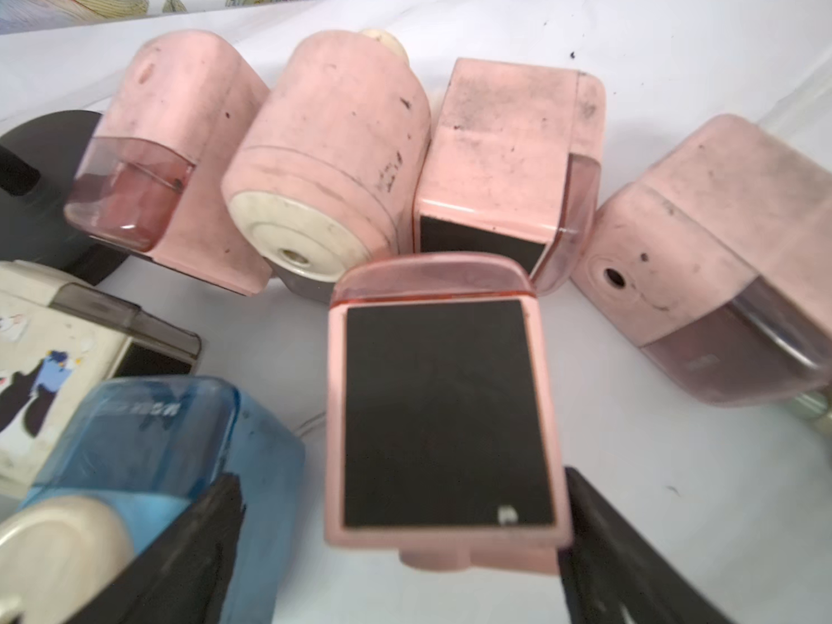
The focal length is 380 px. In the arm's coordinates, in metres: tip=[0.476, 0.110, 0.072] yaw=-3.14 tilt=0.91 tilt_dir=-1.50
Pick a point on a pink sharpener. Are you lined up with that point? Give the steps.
Pink sharpener: pixel (143, 200)
Going straight down, the gripper lands at: (402, 495)
Error right in the image: about -0.076 m
Error up in the image: about 0.076 m
Image right, in the arm's axes = (cos(yaw), sin(yaw)) = (cos(-3.14), sin(-3.14)) = (-1.000, -0.002)
Image up, in the arm's axes = (-sin(yaw), cos(yaw)) = (0.002, -1.000)
Move = error right * image right + error up * image up = -0.076 * (-1.000, -0.002) + 0.076 * (0.002, -1.000) = (0.076, -0.076) m
Target = tip + move = (0.476, 0.110) + (0.076, -0.076) = (0.552, 0.034) m
Distance to move = sqrt(0.076^2 + (-0.076)^2) = 0.107 m
Lined up (within 0.02 m)? 0.107 >= 0.02, so no
